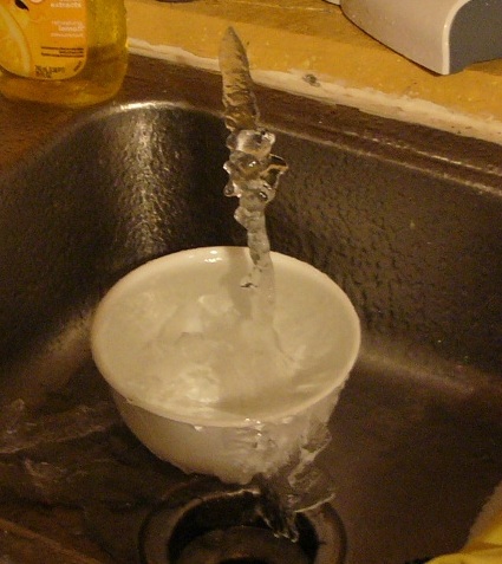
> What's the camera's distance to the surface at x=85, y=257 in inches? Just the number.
30.2
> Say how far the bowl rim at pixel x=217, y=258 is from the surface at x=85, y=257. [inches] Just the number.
3.5
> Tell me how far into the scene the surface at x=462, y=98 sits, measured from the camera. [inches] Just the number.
27.6
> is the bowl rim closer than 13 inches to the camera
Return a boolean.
false
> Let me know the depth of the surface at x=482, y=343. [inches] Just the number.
28.8
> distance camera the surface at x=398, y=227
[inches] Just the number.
28.4
